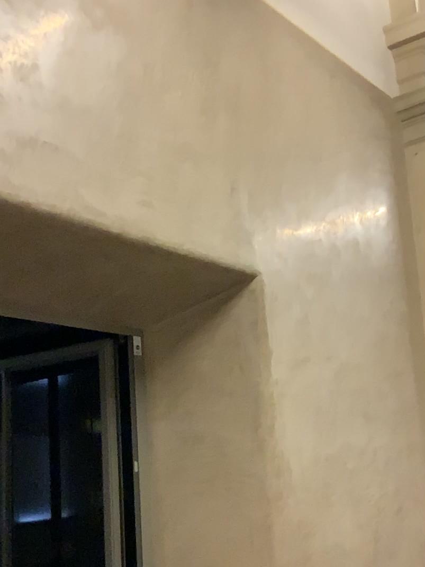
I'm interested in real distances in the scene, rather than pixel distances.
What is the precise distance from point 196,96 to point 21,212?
1243 millimetres

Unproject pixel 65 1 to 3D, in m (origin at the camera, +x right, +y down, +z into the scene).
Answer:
(-0.54, -1.04, 3.18)

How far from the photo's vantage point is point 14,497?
164 inches

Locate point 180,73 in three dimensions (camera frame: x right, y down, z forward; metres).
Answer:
(-0.14, -0.91, 3.71)

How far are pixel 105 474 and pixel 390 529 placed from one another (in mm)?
1625

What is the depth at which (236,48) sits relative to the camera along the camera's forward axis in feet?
13.6

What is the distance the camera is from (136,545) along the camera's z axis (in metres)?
3.78

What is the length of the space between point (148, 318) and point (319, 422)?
97cm

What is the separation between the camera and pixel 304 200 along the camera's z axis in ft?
14.3

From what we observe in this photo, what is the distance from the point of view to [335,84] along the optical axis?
4981 millimetres

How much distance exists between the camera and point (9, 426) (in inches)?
167

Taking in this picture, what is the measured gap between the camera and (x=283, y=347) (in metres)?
3.91

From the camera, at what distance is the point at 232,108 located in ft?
13.1

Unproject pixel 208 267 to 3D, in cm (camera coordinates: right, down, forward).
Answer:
(-2, -7, 366)

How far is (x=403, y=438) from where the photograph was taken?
479 cm
